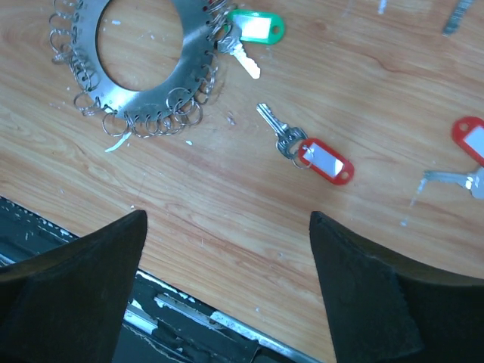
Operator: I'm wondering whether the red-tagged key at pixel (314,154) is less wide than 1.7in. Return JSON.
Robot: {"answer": true}
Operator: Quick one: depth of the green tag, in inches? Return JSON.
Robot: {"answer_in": 9}
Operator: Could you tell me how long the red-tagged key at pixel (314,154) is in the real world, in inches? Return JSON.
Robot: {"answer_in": 2}
